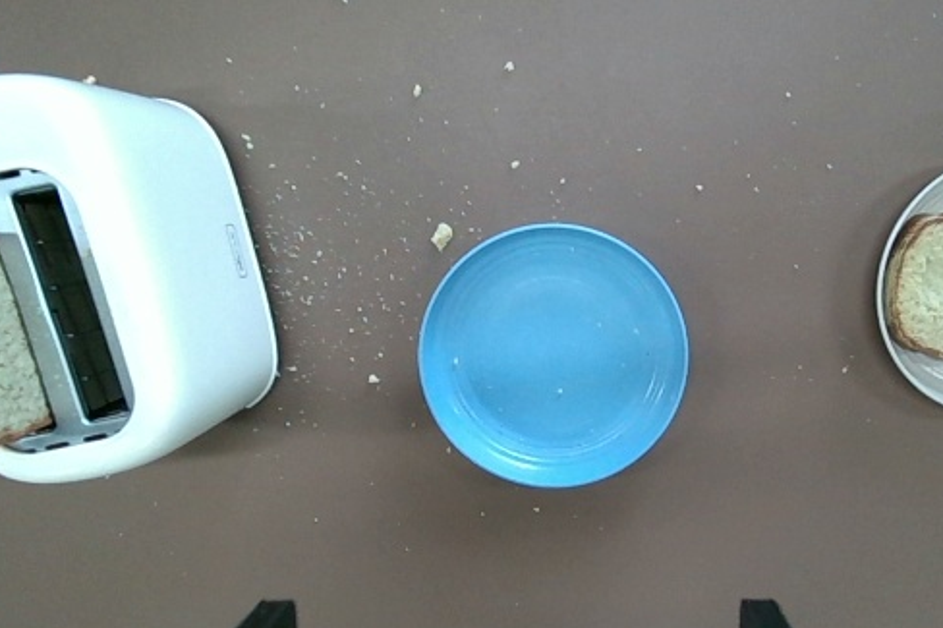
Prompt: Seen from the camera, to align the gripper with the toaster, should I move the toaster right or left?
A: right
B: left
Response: A

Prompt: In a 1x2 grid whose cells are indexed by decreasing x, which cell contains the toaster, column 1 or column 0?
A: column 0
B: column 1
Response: B

